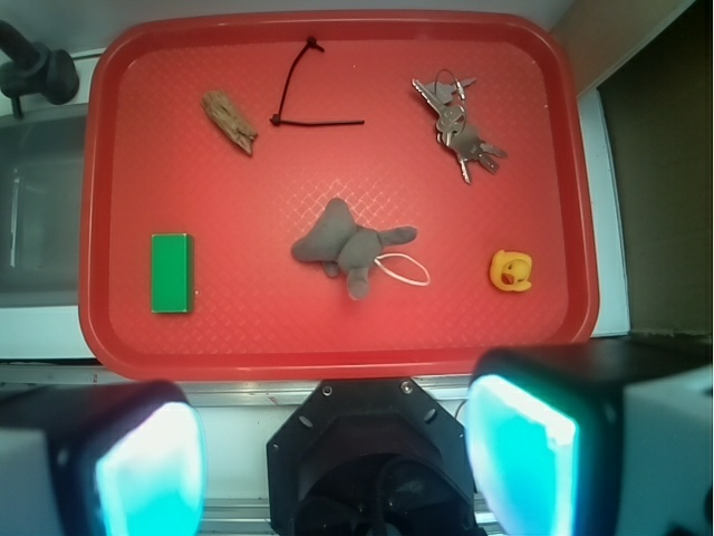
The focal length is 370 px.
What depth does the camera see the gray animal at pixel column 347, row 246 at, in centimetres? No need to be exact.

27 cm.

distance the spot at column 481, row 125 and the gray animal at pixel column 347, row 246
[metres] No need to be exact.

0.16 m.

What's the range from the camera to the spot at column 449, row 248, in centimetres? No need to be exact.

30 cm.

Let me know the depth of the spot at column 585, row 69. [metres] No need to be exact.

0.30 m.

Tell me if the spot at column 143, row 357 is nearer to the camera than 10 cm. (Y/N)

N.

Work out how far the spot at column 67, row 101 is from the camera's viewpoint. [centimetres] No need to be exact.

31 cm.

